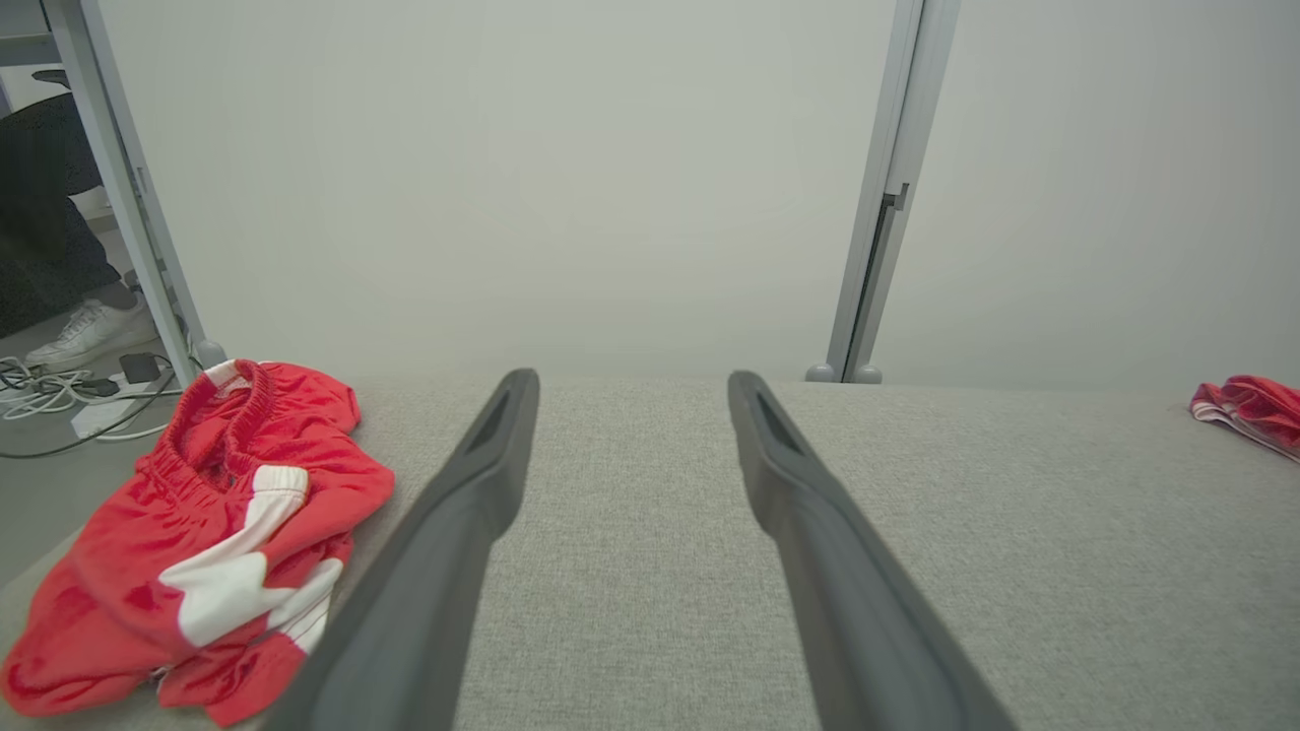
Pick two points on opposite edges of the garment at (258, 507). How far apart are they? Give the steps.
True size ≈ 22.7 cm
Edge pixels: (114, 700), (349, 388)
Size in the image = √((349 − 114)² + (700 − 388)²) = 391 px
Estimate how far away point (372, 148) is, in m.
0.639
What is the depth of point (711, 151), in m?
0.622
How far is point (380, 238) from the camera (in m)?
0.694
